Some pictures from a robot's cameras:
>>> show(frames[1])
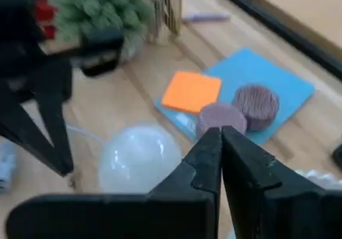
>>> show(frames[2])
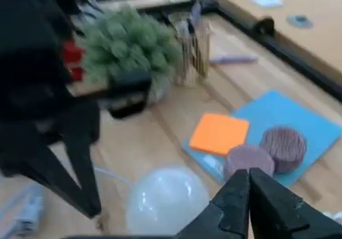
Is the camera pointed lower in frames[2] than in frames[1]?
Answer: No.
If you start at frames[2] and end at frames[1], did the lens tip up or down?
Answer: Down.
